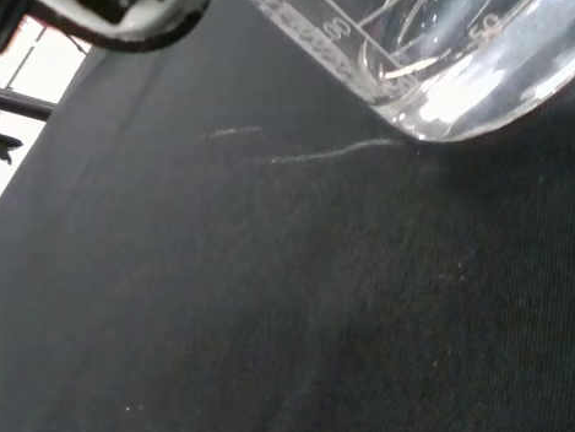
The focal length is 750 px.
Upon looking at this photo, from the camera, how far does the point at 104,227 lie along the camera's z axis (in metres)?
0.331

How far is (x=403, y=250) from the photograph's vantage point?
0.503 ft

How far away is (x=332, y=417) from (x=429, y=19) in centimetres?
7.7

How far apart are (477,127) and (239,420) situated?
8.0 cm

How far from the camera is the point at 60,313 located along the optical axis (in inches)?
12.19

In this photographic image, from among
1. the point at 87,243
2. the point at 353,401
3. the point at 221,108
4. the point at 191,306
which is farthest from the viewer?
the point at 87,243

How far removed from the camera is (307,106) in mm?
233

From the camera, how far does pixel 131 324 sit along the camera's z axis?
0.243 meters

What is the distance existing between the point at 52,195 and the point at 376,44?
354mm

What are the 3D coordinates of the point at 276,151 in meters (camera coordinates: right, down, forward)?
(-0.003, -0.020, 0.232)

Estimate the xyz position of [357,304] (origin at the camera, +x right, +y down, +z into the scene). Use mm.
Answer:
(14, 18, 155)

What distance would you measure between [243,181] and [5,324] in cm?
19.0

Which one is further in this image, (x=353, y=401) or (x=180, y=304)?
(x=180, y=304)

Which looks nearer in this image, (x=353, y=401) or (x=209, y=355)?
(x=353, y=401)

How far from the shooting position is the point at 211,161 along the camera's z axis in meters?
0.272

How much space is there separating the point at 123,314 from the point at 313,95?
98 millimetres

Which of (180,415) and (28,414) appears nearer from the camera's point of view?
(180,415)

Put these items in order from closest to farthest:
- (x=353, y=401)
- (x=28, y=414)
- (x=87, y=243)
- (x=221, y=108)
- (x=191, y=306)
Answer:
(x=353, y=401), (x=191, y=306), (x=28, y=414), (x=221, y=108), (x=87, y=243)

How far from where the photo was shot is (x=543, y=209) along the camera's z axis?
130mm

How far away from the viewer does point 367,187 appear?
7.03 inches

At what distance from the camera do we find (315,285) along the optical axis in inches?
6.76

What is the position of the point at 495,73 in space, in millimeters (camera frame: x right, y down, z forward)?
(39, -27, 143)

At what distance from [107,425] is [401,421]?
0.115 metres
